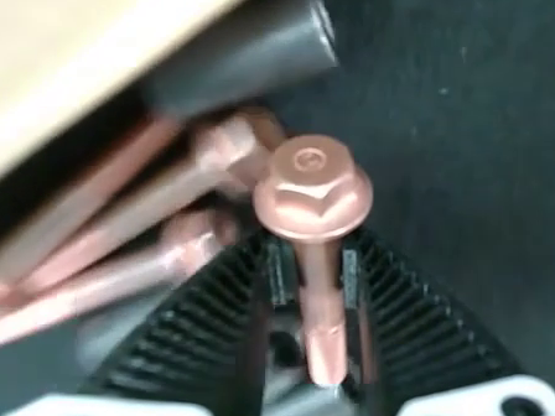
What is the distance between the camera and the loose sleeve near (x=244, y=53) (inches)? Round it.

5 in

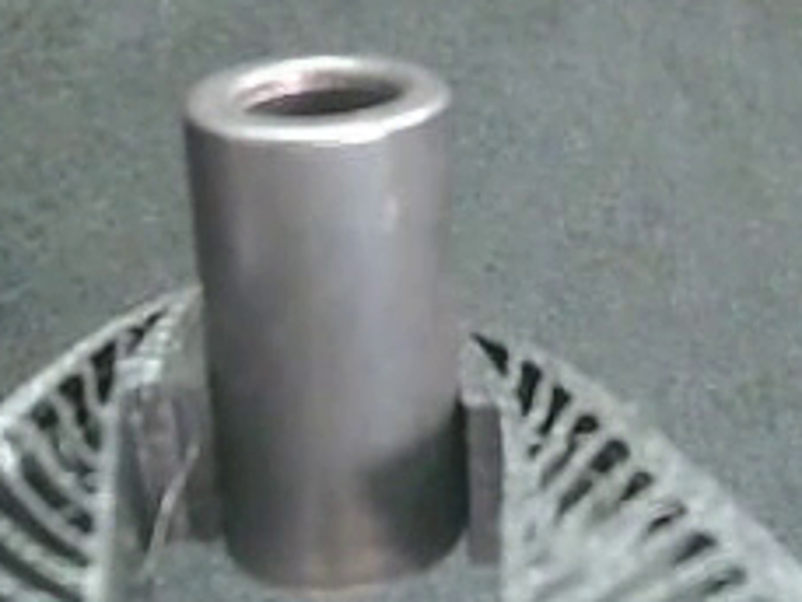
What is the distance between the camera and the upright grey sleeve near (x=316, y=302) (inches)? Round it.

4 in

